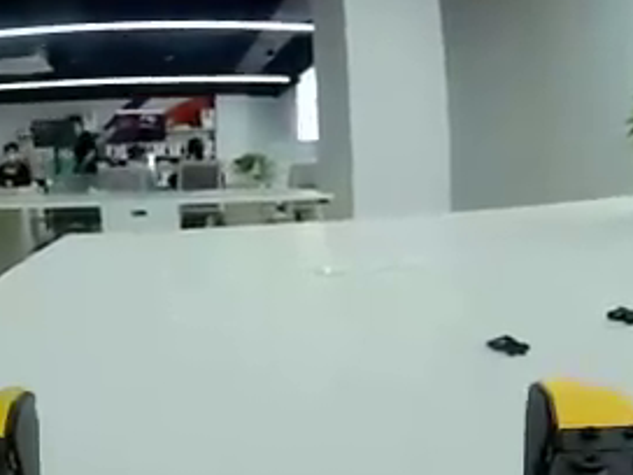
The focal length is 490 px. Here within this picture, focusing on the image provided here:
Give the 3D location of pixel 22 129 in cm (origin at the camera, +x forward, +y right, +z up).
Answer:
(461.0, -321.0, 110.9)

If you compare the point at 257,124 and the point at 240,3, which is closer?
the point at 240,3

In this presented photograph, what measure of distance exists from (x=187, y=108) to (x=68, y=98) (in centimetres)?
135.1

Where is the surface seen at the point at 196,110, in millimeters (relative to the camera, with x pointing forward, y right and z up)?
(4990, -1264, 1331)

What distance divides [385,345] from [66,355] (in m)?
0.25

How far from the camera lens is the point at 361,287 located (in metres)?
0.56

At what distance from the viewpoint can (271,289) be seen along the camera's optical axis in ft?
1.83

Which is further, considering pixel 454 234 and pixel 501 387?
pixel 454 234

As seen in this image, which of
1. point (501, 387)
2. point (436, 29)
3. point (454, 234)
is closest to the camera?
point (501, 387)

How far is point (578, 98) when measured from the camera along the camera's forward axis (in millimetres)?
2645

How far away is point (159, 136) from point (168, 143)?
0.12 metres

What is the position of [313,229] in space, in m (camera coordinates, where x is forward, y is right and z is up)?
(1.070, -0.007, 0.017)

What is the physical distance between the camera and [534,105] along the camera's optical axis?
3.00m

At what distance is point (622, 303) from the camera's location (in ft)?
1.33

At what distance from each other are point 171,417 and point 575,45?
123.17 inches

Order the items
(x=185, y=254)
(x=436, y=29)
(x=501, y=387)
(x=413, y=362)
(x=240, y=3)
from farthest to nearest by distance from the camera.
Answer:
(x=240, y=3) → (x=436, y=29) → (x=185, y=254) → (x=413, y=362) → (x=501, y=387)

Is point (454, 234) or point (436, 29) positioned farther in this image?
point (436, 29)

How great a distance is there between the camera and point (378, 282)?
578 mm

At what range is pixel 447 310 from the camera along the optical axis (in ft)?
1.48

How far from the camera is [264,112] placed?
5.19 m

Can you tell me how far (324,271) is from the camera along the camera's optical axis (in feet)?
2.12

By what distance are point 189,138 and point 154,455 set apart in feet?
16.56

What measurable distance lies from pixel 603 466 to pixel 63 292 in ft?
1.89
